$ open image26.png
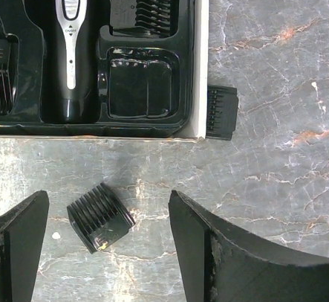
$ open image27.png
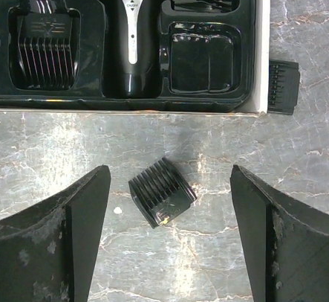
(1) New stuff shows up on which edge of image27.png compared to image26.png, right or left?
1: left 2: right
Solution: 1: left
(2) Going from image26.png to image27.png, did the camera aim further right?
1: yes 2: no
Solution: 2: no
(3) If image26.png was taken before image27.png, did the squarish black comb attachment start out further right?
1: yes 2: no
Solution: 2: no
